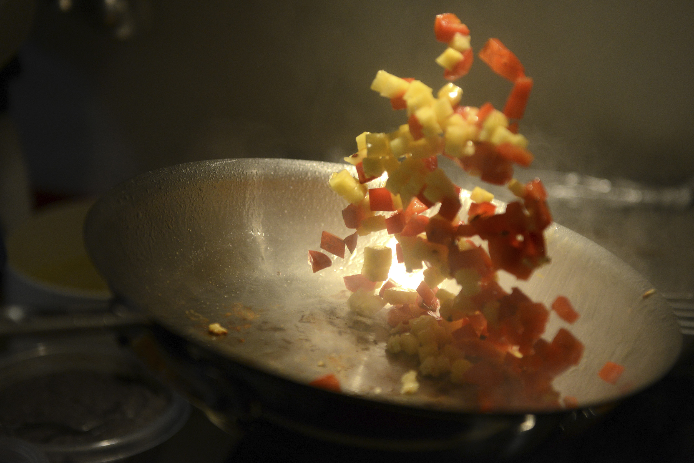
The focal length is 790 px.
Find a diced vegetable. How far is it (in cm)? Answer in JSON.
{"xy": [502, 60], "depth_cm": 35.3}
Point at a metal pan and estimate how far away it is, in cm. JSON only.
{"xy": [309, 321], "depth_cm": 37.6}
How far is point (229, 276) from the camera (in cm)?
39.6
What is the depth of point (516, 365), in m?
0.347
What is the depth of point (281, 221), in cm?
42.0
